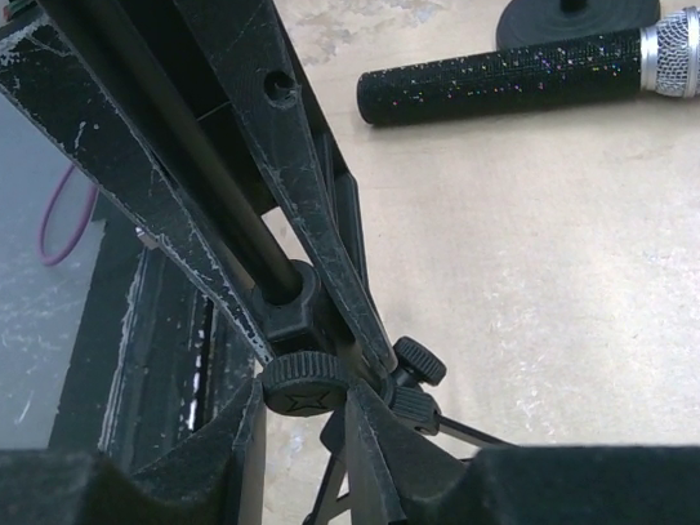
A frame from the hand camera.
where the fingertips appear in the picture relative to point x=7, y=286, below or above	below
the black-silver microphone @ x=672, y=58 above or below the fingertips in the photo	above
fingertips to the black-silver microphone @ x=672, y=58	307 millimetres
